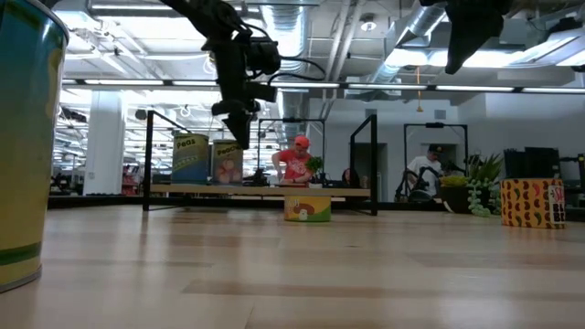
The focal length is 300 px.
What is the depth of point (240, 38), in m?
0.589
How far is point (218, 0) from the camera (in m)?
0.557
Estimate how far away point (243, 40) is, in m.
0.601
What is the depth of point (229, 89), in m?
0.577
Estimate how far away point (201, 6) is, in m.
0.545
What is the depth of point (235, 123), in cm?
60.2
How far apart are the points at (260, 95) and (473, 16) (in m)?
0.360
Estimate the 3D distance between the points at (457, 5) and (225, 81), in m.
0.395
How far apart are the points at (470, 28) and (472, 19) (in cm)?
1.1
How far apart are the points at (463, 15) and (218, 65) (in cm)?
41.2
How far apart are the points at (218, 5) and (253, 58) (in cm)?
11.1
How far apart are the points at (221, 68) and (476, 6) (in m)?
0.417
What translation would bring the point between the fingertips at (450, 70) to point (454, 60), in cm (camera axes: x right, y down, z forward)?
-0.1, -0.9, -1.2
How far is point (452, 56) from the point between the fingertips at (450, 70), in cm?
2.0
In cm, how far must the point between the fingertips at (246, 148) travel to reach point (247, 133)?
3.3
